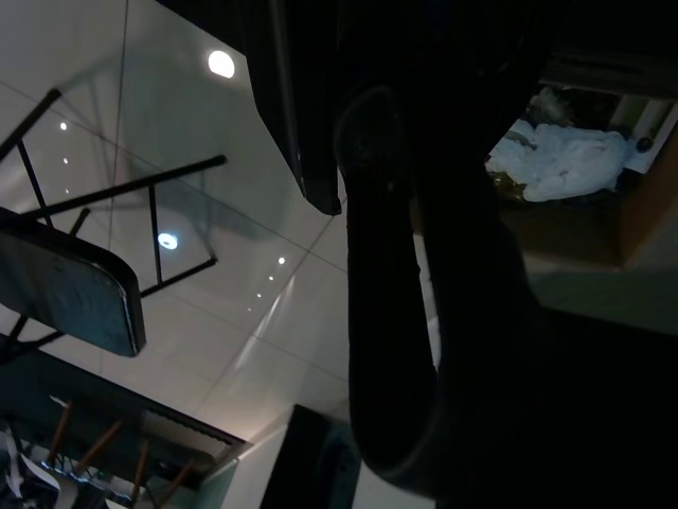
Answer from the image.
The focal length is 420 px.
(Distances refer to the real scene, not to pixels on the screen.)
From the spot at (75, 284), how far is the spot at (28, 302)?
about 226 mm

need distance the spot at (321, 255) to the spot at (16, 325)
about 779 mm

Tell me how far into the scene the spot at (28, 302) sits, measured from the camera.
about 958 mm

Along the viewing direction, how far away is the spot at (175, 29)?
about 809 mm

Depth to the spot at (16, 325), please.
about 1030 mm

